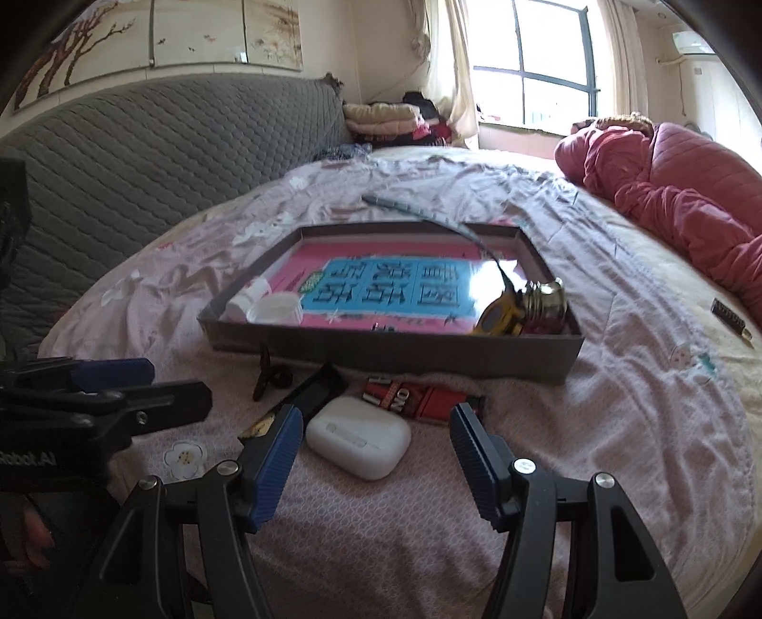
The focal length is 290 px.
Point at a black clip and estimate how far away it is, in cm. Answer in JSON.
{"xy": [267, 374], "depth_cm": 20.4}
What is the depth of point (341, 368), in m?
0.210
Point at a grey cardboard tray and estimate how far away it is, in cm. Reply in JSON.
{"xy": [396, 350], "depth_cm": 18.8}
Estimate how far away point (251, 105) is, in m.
0.844
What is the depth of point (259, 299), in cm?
26.1
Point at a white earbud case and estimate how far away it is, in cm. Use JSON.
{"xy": [360, 436], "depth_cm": 14.8}
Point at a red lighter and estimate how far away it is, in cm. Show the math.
Location: (419, 395)
Opposite edges: (360, 394), (482, 411)
Size in the image = √((482 - 360)² + (411 - 394)²) = 123 px
True size ≈ 7.9 cm
Depth = focal length × true size / size in the image = 290 × 7.9 / 123 = 18.6 cm
